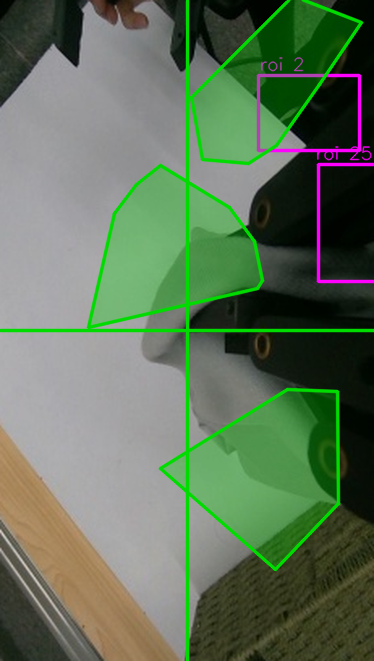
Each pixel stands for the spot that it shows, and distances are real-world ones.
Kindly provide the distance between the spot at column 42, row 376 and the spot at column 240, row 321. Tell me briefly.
41.3 centimeters or so.
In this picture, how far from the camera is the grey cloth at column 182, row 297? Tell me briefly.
Looks like 9.3 centimeters.
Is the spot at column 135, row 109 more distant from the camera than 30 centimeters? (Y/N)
Y
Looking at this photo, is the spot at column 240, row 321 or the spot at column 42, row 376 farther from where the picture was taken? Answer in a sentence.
The spot at column 42, row 376, it's more distant.
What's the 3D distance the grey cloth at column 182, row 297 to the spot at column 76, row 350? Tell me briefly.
36.7 centimeters
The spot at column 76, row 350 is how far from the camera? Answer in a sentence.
It's roughly 43.3 centimeters from the lens.
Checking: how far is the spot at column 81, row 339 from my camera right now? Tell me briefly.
Depth: 43.3 centimeters.
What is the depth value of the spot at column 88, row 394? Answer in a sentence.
I'd estimate 42.8 centimeters.
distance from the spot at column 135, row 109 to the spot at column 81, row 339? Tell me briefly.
Roughly 28.8 centimeters in a straight line.
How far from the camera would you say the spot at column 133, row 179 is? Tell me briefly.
About 42.7 centimeters from the camera.
